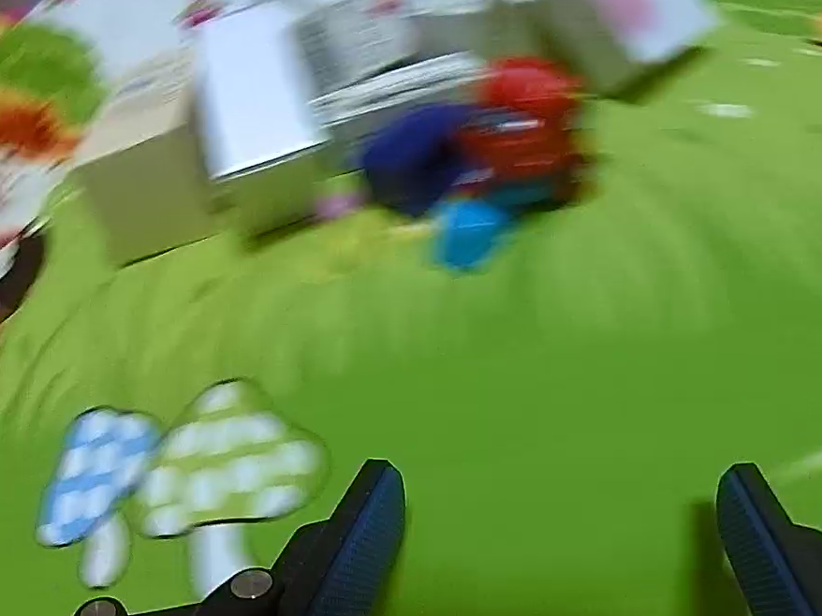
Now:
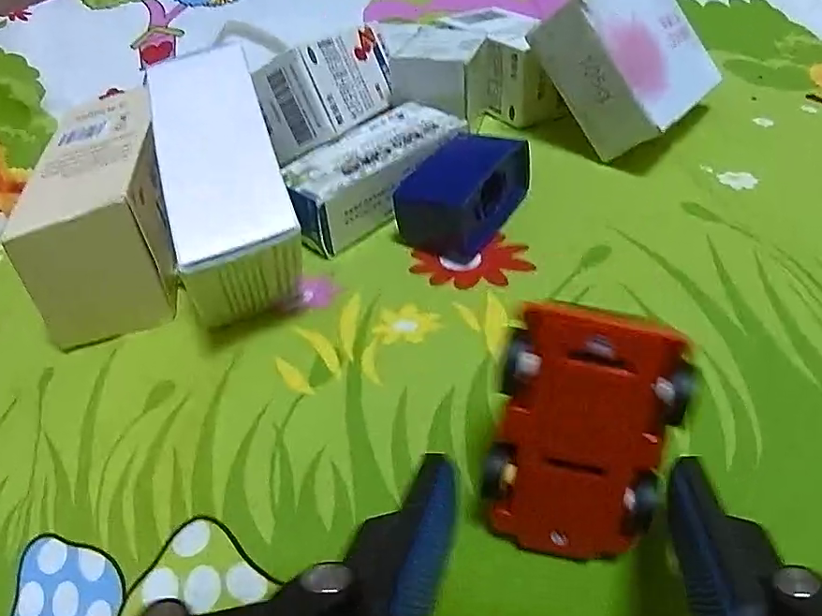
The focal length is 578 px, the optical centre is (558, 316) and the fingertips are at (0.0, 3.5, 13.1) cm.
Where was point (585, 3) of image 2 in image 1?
out of view
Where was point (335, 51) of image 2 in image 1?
[361, 7]
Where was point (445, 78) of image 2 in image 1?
[460, 28]
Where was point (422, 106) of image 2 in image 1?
[439, 52]
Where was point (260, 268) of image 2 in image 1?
[294, 187]
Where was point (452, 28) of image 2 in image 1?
out of view
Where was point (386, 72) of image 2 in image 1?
[407, 25]
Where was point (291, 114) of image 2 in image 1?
[320, 61]
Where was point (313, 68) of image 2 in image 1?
[341, 22]
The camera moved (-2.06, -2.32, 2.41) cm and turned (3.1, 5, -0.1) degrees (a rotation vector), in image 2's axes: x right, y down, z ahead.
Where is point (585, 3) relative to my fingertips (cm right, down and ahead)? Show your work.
Same point in image 1: out of view, so can't triangulate
Depth by eye ≈ 20.2 cm
Right of the camera ≈ 1.1 cm
Down from the camera ≈ -12.2 cm
Offset = (right, down, depth) - fingertips = (1.1, -12.2, 20.2) - (0.0, 3.5, 13.1) = (1.1, -15.7, 7.1) cm
Would closing now pinch that exact spot? no
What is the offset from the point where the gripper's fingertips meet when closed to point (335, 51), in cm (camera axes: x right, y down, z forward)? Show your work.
Same point in image 1: (361, 7)
Lens distortion: too large to triangulate
Depth by eye ≈ 19.7 cm
Right of the camera ≈ -8.7 cm
Down from the camera ≈ -10.4 cm
Offset = (right, down, depth) - fingertips = (-8.7, -10.4, 19.7) - (0.0, 3.5, 13.1) = (-8.7, -13.9, 6.6) cm
Would closing now pinch that exact spot? no
